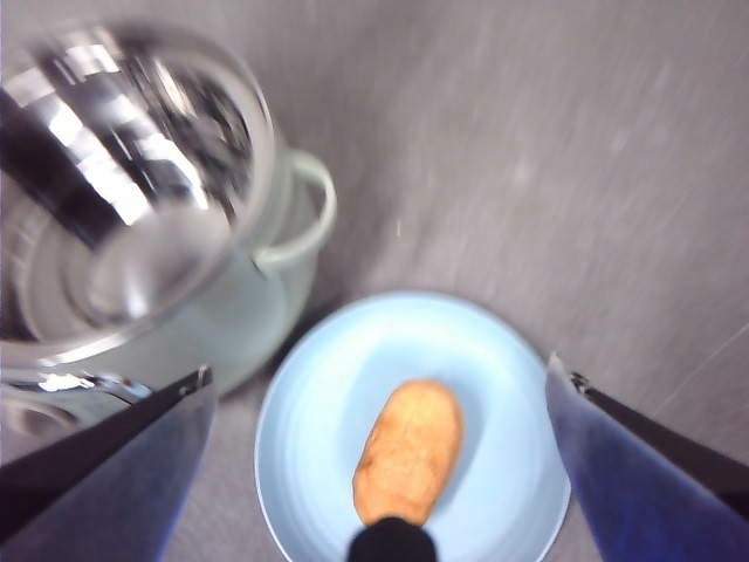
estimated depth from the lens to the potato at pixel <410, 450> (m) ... 0.299
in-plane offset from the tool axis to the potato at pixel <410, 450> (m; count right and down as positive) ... [+0.015, +0.126]
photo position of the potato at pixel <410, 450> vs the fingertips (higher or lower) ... lower
